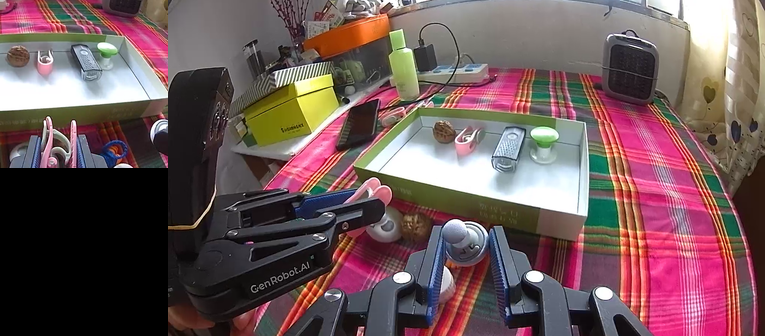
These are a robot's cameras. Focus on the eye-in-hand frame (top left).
Which is farther from the spot the photo was taken from, the green tray @ (57, 114) or the small grater @ (86, 66)?
[A] the small grater
[B] the green tray
[A] the small grater

Measure the width of the walnut @ (18, 56) from the image.
[A] 2.6 in
[B] 1.8 in
[C] 1.3 in
[C] 1.3 in

Say how far the green tray @ (57, 114) is from the pink clip @ (57, 160).
[A] 1.5 in
[B] 4.3 in
[C] 2.5 in
[C] 2.5 in

